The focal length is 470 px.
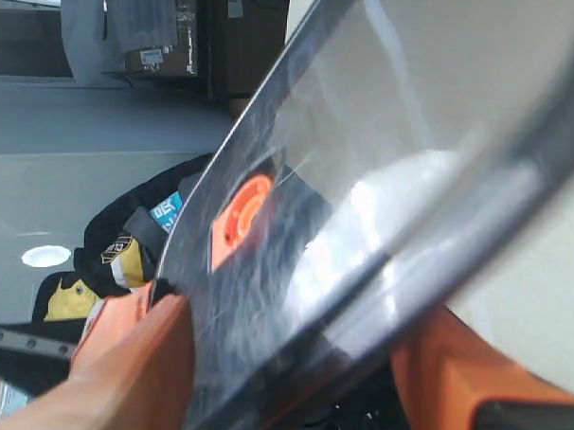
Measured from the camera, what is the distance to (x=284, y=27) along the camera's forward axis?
5.201 feet

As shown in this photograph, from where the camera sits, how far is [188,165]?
1.19 metres

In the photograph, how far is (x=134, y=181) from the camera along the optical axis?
4.659 feet

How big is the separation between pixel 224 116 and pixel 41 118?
632mm

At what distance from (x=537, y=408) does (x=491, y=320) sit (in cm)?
36.4

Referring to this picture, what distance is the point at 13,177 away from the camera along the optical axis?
1315 mm

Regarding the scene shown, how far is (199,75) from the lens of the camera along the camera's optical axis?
1696 millimetres

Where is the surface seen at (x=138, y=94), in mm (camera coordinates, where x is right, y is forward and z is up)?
(-634, 1995, 518)

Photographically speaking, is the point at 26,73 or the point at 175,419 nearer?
the point at 175,419

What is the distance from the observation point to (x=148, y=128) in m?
1.59

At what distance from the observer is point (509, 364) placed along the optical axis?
0.268 feet

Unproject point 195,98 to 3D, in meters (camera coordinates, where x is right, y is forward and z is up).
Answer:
(-0.396, 2.013, 0.507)

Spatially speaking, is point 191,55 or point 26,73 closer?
point 191,55

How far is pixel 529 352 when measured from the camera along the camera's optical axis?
36.6cm

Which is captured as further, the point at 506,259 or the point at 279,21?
the point at 279,21

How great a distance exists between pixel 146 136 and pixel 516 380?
154.0 centimetres

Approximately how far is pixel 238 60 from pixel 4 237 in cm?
94.4

